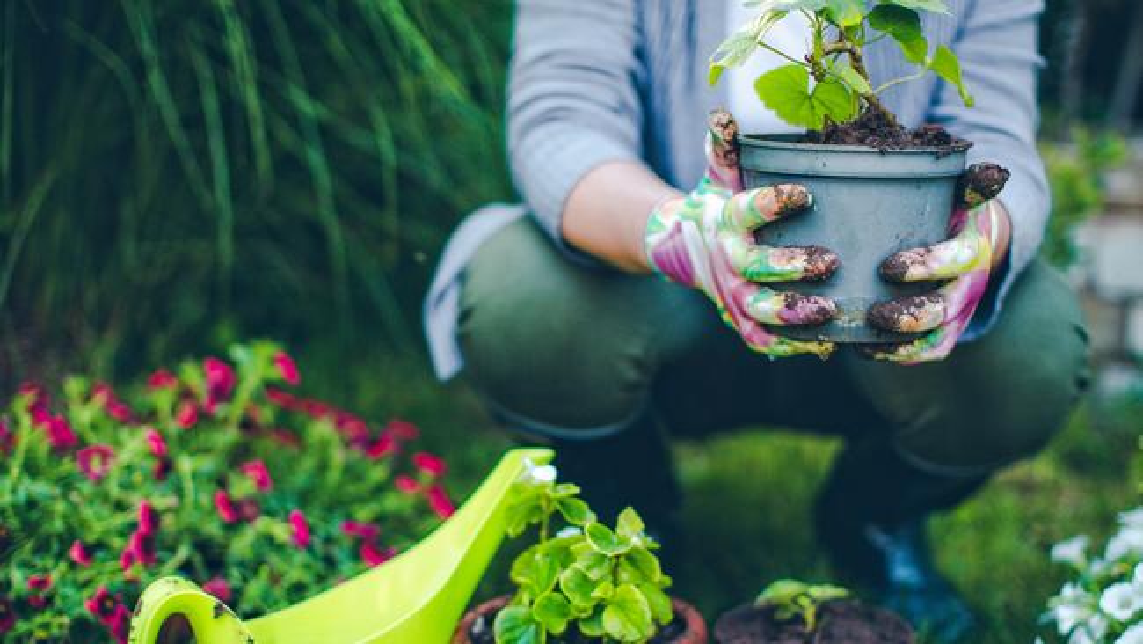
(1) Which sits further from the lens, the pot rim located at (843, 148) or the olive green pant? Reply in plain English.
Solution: For the olive green pant versus the pot rim located at (843, 148), the deeper object is the olive green pant.
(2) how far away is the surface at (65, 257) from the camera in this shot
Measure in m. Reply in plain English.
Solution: From where the picture was taken, the surface at (65, 257) is about 1.82 m away.
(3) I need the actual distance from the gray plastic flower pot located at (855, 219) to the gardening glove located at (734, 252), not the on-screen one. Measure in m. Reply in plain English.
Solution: The 3D distance between the gray plastic flower pot located at (855, 219) and the gardening glove located at (734, 252) comes to 0.08 m.
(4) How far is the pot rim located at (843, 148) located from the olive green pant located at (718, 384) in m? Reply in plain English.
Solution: The distance of the pot rim located at (843, 148) from the olive green pant located at (718, 384) is about 0.47 m.
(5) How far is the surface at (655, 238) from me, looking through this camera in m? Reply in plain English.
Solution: The surface at (655, 238) lies at roughly 1.26 m from the camera.
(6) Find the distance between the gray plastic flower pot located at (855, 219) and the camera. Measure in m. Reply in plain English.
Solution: The scene depth at the gray plastic flower pot located at (855, 219) is 1.13 m.
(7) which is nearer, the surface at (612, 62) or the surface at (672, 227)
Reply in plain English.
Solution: For the surface at (612, 62) versus the surface at (672, 227), closer to the camera is the surface at (672, 227).
